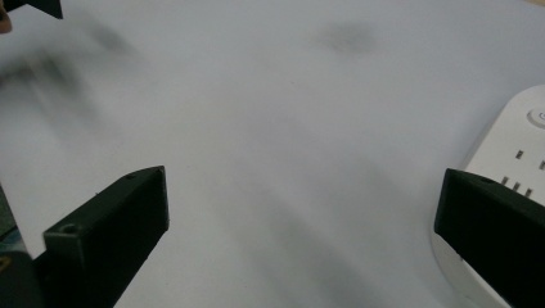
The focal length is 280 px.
Which has the larger distance to the camera, the strip located at column 508, row 159 or point column 190, row 154?
point column 190, row 154
Now determine: point column 519, row 141 or point column 379, row 75, which is farther from the camera?
point column 379, row 75
Could you check if point column 464, row 123 is closer to the camera than 0.09m? (yes/no)
no
How far back from the lens is point column 483, row 223? A rough figure will do.
0.07m
checking depth order, point column 102, row 134 or point column 41, row 35 nearer the camera?
point column 102, row 134
how far apart the strip located at column 508, row 159 and point column 102, row 134
A rough figure will do.
0.33m
